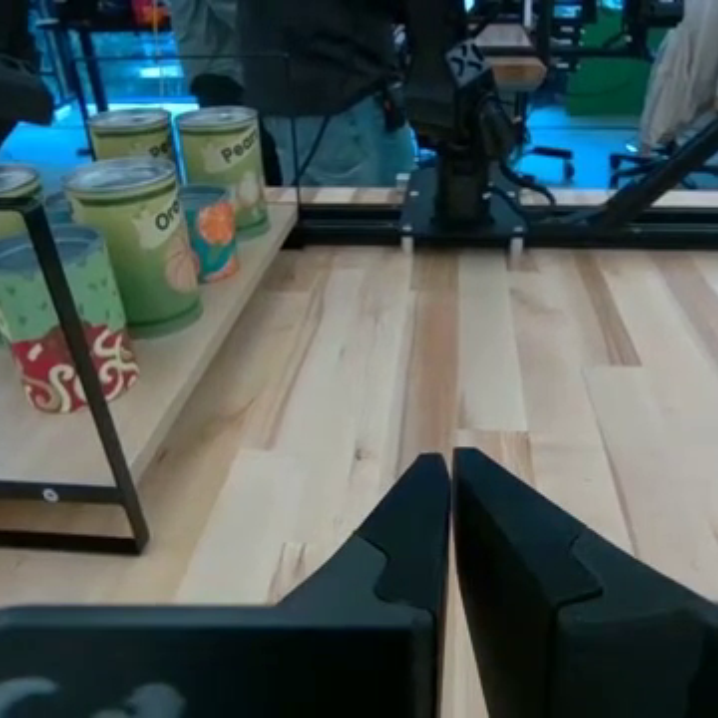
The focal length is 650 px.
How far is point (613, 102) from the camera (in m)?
3.48
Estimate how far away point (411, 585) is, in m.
0.06
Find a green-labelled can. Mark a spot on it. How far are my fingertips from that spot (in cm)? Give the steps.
Where the fingertips would meet: at (445, 478), depth ≈ 11.0 cm
Green-labelled can: at (128, 130), depth ≈ 47.9 cm
Ahead = object depth − fingertip depth = 47.9 − 11.0 = 36.9 cm
Right of the fingertips ≈ -20.1 cm
Down from the fingertips ≈ -19.4 cm
Straight-line distance = √(ahead² + right² + down²) = √(36.9² + (-20.1)² + (-19.4)²) = 46.3 cm
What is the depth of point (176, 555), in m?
0.33
